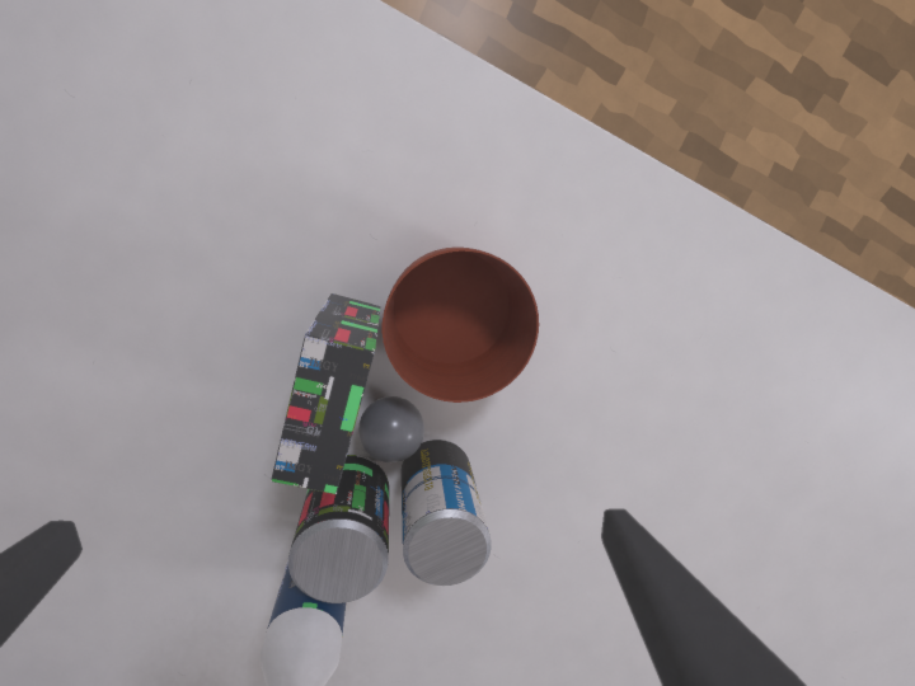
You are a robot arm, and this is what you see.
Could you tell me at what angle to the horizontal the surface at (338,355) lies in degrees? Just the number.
0
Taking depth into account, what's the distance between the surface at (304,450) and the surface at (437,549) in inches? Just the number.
5.0
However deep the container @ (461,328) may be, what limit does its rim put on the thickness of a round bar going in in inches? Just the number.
4.5
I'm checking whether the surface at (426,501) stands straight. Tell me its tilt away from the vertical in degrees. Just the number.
0
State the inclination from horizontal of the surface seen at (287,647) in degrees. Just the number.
66
